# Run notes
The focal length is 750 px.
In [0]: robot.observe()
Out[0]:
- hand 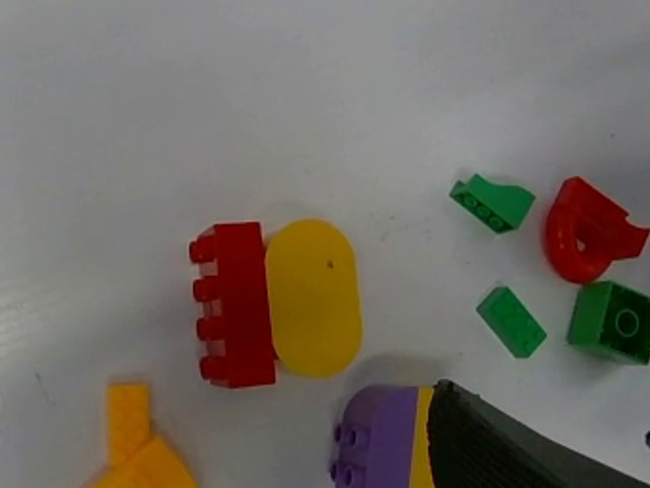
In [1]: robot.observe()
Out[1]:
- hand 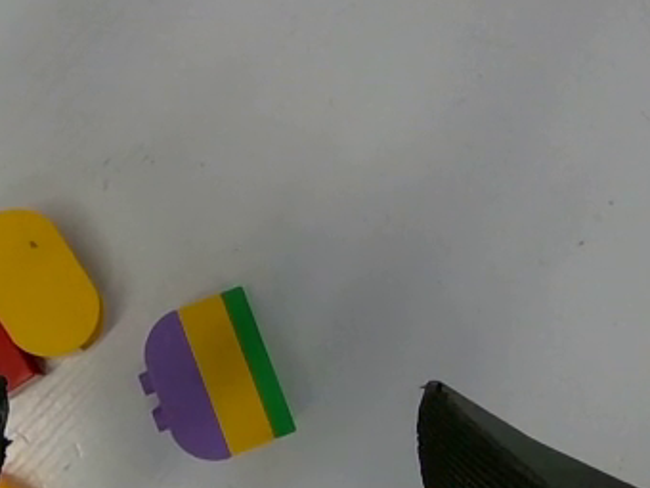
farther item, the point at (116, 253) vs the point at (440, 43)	The point at (440, 43).
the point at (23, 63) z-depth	13 in.
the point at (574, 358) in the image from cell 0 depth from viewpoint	15 in.
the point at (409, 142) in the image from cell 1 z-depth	15 in.
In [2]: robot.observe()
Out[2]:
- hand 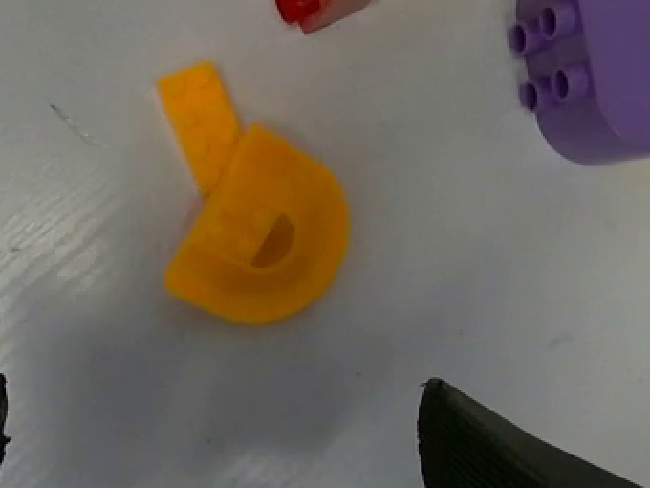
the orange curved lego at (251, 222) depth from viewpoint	8 in.
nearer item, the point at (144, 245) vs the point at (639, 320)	The point at (144, 245).
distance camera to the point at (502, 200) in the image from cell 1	15 in.
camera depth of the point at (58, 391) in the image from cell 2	8 in.
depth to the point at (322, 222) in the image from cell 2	8 in.
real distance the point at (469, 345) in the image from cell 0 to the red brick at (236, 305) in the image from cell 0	5 in.
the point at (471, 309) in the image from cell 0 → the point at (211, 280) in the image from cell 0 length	5 in.
